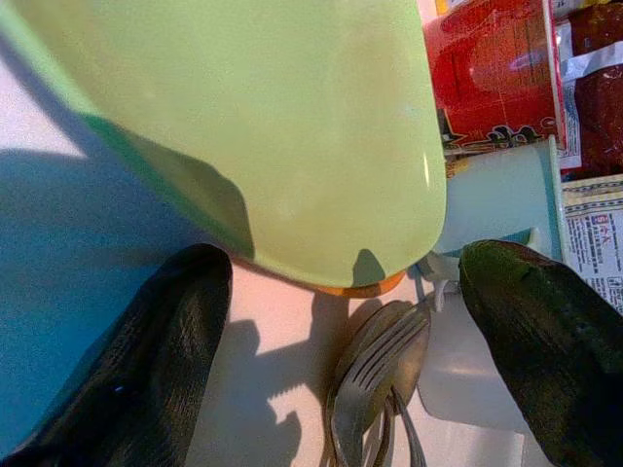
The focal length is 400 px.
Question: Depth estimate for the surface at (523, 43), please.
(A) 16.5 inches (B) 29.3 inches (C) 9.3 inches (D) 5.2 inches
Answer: (C)

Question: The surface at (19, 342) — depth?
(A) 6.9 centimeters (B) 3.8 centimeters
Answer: (A)

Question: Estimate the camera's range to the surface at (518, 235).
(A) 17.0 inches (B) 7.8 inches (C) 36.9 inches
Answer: (B)

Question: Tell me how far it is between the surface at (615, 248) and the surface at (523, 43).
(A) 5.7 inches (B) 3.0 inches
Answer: (A)

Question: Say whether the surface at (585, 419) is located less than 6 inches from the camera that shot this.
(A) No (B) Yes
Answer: (B)

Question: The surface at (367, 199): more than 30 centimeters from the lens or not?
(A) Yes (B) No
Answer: (B)

